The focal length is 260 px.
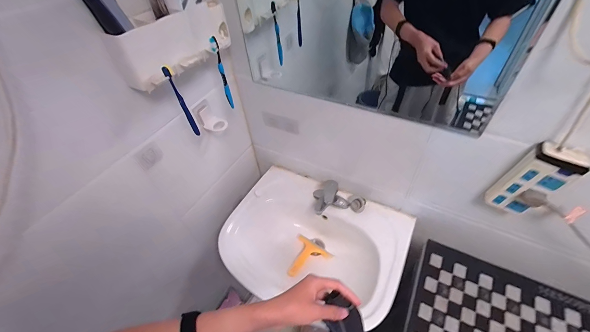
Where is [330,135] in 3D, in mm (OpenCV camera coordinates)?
(113, -100, 850)

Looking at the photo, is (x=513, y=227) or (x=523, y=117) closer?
(x=523, y=117)

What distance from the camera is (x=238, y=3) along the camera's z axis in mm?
645

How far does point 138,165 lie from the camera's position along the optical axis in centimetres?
66.1

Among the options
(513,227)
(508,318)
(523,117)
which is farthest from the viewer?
(513,227)

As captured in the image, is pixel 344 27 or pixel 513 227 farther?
pixel 344 27

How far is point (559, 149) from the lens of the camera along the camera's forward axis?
497mm

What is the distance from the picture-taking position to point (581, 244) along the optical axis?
2.117ft

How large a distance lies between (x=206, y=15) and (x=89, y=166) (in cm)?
48.6

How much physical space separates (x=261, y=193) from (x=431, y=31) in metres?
1.04

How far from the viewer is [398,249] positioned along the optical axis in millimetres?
789

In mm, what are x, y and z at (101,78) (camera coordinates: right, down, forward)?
(-422, -191, 576)

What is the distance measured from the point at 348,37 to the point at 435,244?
51.89 inches

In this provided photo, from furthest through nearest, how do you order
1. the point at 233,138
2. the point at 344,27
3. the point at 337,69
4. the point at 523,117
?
the point at 337,69
the point at 344,27
the point at 233,138
the point at 523,117

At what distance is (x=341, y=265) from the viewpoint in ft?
3.08

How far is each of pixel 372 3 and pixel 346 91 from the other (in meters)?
0.71

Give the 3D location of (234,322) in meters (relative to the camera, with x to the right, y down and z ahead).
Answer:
(-0.083, 0.216, 0.364)

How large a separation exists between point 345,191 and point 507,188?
471mm

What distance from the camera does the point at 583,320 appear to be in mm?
613

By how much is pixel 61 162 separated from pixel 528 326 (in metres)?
1.19

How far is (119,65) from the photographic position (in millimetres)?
554

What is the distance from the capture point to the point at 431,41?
35.83 inches

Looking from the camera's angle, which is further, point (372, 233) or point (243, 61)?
point (372, 233)
